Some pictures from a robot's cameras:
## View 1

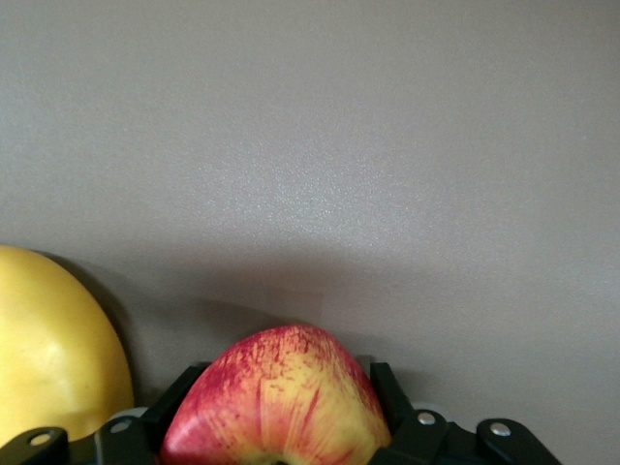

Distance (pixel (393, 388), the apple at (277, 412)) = 0.05 meters
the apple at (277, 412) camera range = 0.10 meters
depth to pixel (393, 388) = 0.13 meters
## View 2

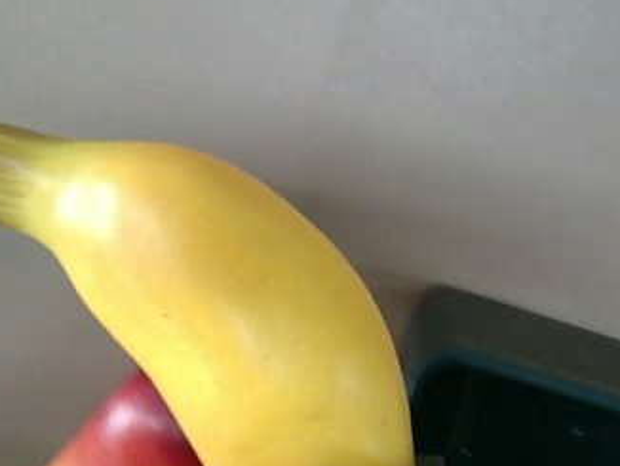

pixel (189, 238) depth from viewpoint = 0.12 meters
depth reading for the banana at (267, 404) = 0.12 meters
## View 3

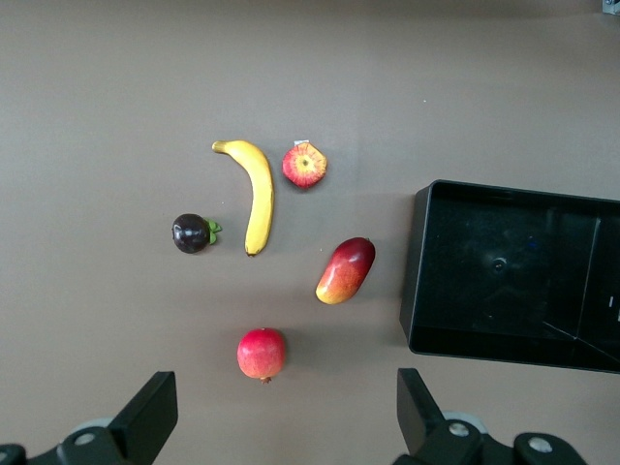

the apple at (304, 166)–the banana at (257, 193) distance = 0.09 meters
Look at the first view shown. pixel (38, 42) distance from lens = 0.15 meters
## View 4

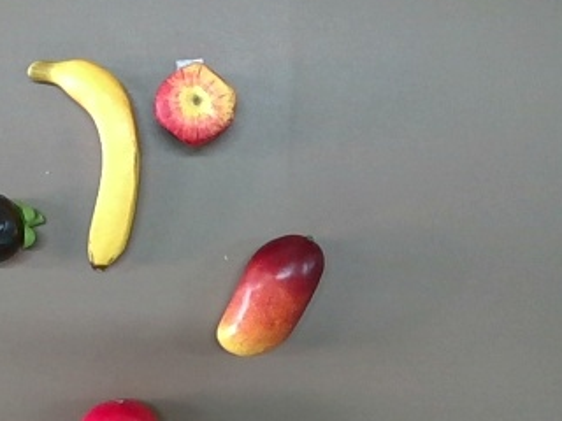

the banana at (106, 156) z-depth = 0.58 meters
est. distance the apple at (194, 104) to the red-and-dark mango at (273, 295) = 0.17 meters
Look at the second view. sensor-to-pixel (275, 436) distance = 0.12 meters
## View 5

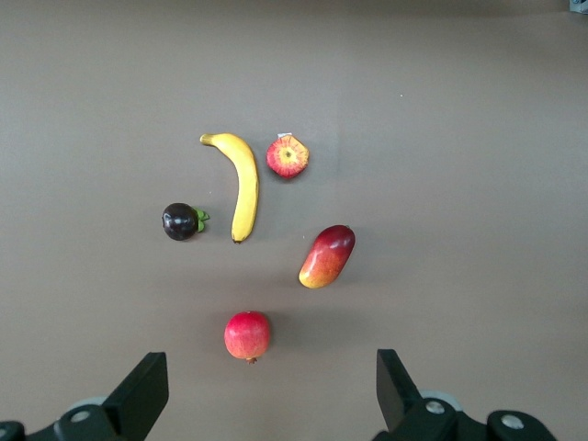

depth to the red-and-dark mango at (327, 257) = 0.58 meters
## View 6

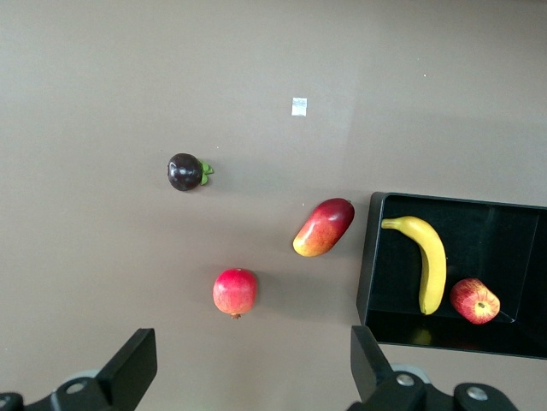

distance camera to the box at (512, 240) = 0.59 meters
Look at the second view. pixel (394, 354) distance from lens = 0.13 meters
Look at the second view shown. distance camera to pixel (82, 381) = 0.34 meters
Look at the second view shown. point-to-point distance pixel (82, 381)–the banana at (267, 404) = 0.25 meters
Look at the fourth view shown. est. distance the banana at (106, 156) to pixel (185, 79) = 0.10 meters
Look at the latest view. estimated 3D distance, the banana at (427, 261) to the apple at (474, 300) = 0.10 meters
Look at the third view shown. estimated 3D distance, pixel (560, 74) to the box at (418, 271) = 0.42 meters
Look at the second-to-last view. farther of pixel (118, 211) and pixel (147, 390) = pixel (118, 211)
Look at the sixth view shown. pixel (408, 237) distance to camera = 0.60 meters
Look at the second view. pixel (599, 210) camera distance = 0.30 meters
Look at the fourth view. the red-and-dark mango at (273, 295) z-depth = 0.58 meters
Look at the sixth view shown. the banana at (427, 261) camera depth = 0.57 meters
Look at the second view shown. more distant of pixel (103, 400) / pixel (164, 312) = pixel (103, 400)
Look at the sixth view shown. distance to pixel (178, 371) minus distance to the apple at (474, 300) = 0.10 meters
